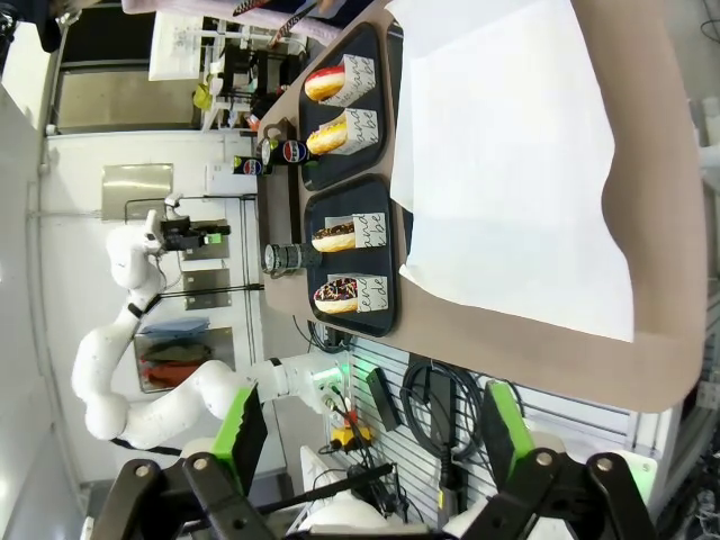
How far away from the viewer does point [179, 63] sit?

Approximately 2.60 m

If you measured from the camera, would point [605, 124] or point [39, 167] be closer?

Point [605, 124]

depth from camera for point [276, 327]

Approximately 3.93 m

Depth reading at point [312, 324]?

Approximately 1.20 m

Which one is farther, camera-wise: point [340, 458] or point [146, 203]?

Point [146, 203]

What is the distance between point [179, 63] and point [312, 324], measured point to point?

Approximately 2.58 m

